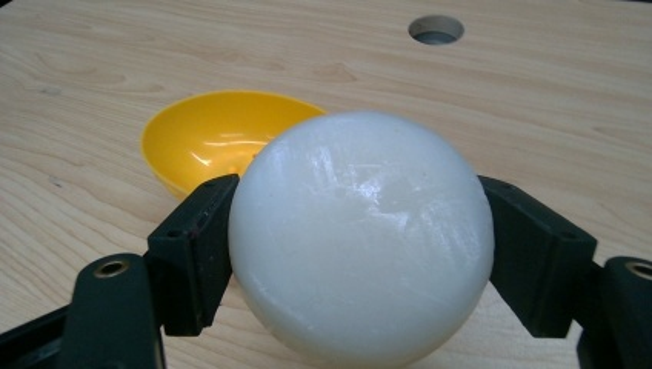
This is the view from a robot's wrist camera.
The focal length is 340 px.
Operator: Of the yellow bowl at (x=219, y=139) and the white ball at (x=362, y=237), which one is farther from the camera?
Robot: The yellow bowl
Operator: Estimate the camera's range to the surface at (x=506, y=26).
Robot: 30.0 centimeters
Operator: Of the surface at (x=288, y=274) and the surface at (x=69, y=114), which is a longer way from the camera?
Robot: The surface at (x=69, y=114)
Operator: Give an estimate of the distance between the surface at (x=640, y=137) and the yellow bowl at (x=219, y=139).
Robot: 27.3 centimeters
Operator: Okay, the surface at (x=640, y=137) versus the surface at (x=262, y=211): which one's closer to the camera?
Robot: The surface at (x=262, y=211)
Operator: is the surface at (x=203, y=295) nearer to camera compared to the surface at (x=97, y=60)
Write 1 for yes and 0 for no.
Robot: 1
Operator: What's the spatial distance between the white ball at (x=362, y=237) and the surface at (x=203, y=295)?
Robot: 3.6 centimeters
